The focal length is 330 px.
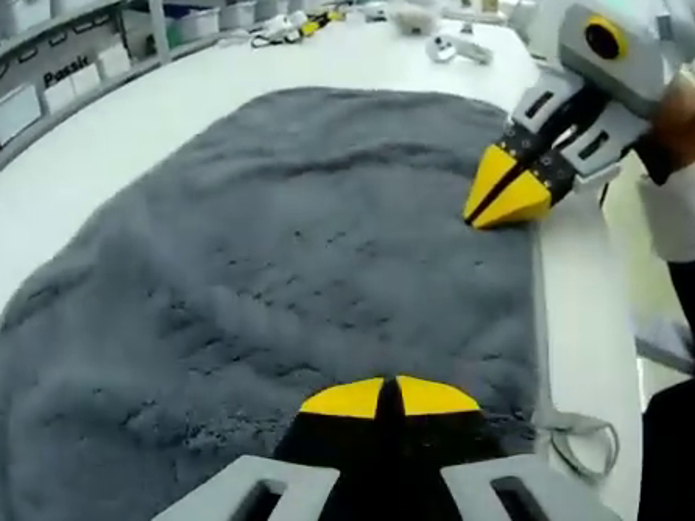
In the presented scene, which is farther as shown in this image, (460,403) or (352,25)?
(352,25)

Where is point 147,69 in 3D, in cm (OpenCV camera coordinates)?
(-160.3, -140.2, 189.0)

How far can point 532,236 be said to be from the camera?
0.579ft

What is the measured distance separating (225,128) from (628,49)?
0.359 meters

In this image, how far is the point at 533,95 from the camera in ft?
0.556

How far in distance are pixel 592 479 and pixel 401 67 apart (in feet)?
1.877

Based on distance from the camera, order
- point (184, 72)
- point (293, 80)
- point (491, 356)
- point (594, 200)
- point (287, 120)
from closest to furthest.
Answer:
point (491, 356) → point (594, 200) → point (287, 120) → point (293, 80) → point (184, 72)

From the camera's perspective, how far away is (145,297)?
16.2 centimetres

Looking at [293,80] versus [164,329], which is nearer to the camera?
[164,329]

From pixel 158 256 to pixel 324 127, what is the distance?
0.195 meters

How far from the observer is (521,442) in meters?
0.099

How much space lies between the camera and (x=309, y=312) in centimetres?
15.2

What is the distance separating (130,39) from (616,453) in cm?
320.2

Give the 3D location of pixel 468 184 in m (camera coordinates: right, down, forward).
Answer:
(0.084, -0.052, 0.215)

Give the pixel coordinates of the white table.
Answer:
(19, 186)

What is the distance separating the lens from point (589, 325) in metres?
0.131

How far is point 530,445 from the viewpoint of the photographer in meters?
0.097

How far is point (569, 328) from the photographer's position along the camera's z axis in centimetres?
13.2

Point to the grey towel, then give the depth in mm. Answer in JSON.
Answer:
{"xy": [268, 264], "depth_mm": 175}
